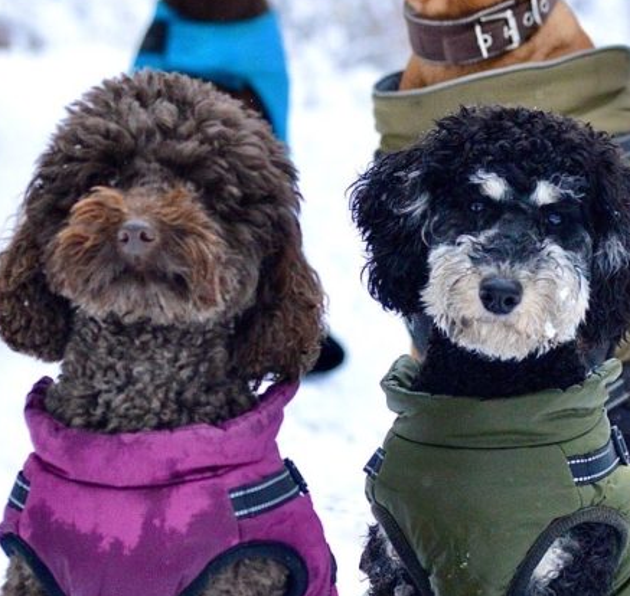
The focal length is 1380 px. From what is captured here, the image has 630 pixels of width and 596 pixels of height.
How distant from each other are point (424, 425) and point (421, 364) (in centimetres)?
19

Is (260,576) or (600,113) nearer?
(260,576)

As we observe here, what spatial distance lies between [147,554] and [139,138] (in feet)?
2.64

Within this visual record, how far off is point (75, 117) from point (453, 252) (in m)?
0.80

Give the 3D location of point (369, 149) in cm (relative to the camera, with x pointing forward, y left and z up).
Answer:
(1048, -42, 113)

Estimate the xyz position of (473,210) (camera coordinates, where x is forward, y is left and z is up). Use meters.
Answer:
(2.81, -0.32, 0.18)

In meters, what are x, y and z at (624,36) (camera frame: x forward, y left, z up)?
(16.38, -3.72, 3.14)

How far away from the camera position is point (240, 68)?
5.33 meters

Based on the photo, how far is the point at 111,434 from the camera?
2.71 m

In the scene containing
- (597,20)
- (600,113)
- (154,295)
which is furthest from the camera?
(597,20)

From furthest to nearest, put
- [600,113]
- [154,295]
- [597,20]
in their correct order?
1. [597,20]
2. [600,113]
3. [154,295]

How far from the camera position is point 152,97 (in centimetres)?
281

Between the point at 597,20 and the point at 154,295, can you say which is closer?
the point at 154,295

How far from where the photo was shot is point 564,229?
2804 millimetres

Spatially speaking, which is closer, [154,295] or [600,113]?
[154,295]

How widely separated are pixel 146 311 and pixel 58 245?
211mm

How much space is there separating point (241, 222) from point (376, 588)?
0.84 meters

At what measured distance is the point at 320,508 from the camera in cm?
478

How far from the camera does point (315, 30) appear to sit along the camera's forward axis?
16243mm

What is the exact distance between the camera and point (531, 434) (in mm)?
2794

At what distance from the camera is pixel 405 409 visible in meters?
2.95

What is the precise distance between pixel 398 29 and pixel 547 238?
49.3 feet

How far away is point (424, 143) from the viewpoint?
9.59ft
